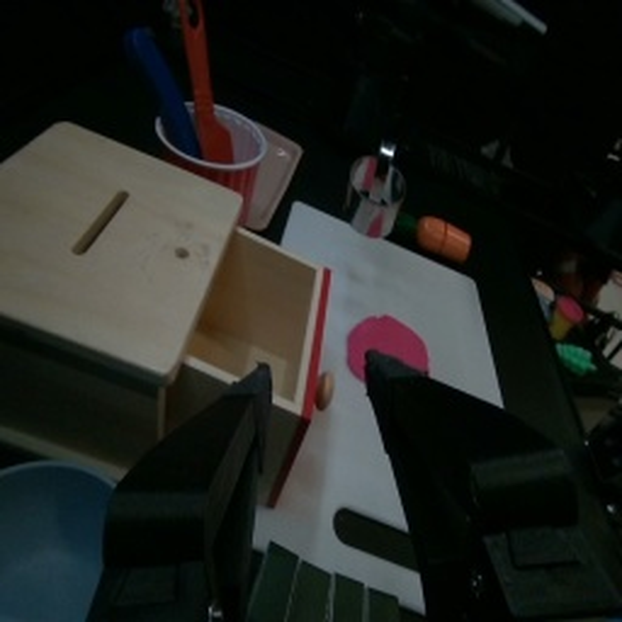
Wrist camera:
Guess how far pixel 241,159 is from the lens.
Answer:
0.365 meters.
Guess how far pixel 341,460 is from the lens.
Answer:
0.293 meters.
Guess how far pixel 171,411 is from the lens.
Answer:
0.225 meters.
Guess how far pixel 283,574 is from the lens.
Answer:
0.212 meters.
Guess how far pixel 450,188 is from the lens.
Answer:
0.649 meters.
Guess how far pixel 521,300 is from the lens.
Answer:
0.512 meters.
